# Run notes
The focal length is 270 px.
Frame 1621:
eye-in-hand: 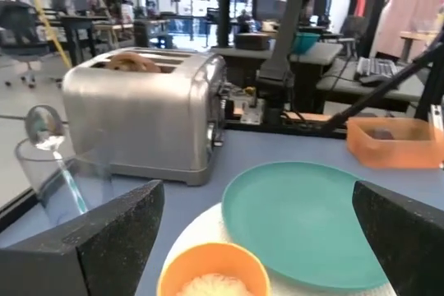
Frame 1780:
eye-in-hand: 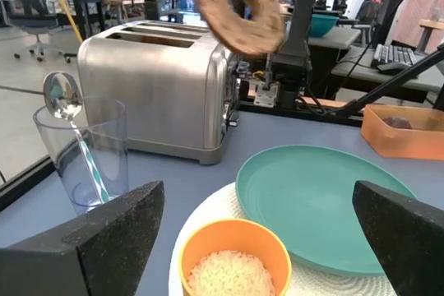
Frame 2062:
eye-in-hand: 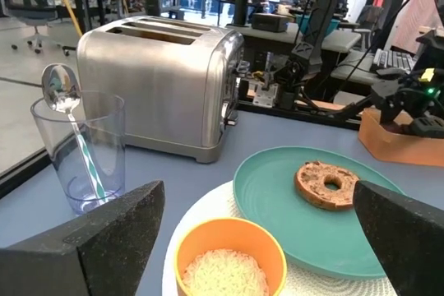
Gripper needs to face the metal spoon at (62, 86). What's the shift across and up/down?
left by 19.1 centimeters, then up by 2.4 centimeters
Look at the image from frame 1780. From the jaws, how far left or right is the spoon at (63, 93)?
left by 19.1 centimeters
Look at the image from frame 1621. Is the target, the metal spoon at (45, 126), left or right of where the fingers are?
left
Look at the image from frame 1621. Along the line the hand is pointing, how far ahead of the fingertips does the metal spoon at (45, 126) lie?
17.9 centimeters
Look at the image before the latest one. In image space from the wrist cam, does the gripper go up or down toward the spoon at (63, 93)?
up
